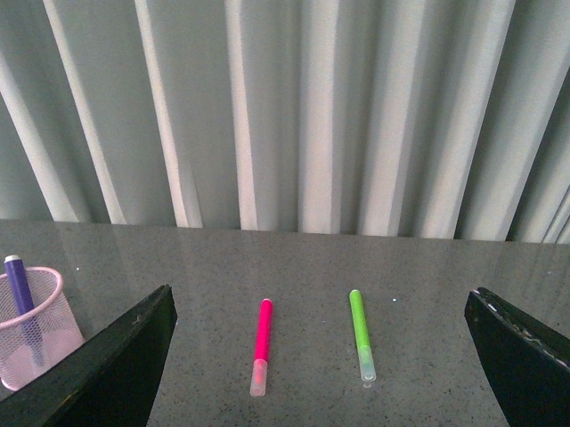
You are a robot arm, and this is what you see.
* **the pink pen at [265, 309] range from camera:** 452 millimeters
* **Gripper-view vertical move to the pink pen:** down
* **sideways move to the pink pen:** left: 34 millimeters
